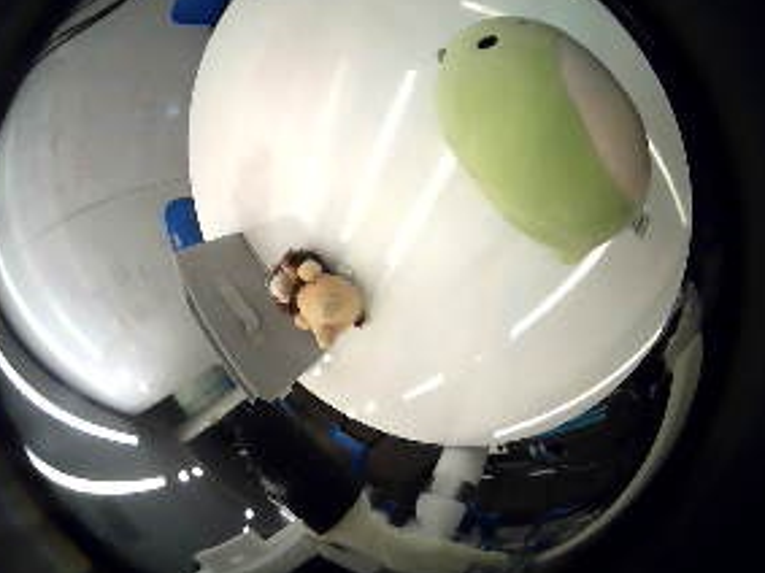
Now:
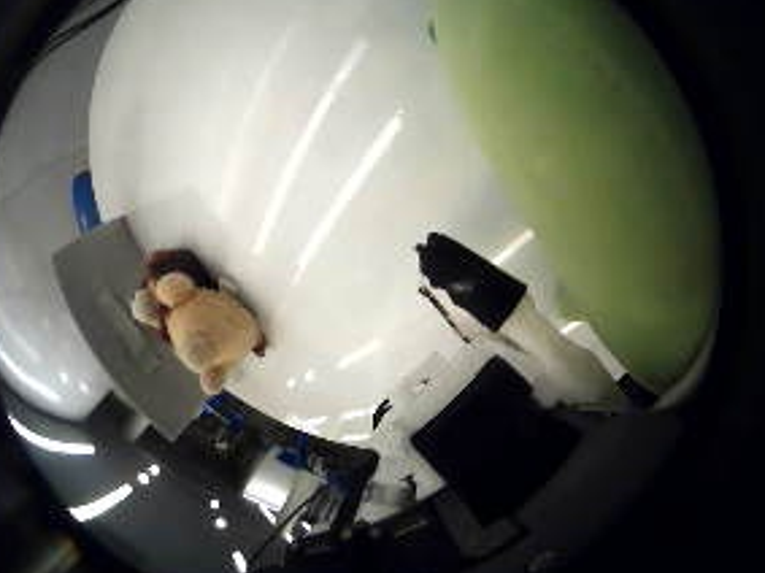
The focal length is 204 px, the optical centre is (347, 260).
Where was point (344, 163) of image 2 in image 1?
[424, 190]
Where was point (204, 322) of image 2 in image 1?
[333, 290]
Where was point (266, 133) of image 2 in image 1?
[379, 176]
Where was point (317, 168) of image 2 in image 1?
[410, 194]
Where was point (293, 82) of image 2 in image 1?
[393, 148]
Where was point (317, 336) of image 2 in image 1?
[406, 305]
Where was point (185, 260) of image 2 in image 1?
[311, 257]
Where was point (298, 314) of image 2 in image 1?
[394, 288]
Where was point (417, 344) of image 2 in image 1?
[476, 301]
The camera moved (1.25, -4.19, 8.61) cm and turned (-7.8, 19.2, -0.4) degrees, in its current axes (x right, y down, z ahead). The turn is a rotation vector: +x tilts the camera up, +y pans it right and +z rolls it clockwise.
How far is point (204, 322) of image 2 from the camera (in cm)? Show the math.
Match in image 1: (333, 290)
Lens distortion: too large to triangulate
Depth ~ 12.3 cm
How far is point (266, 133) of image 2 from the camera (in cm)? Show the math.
Match in image 1: (379, 176)
Lens distortion: too large to triangulate
Depth ~ 9.3 cm
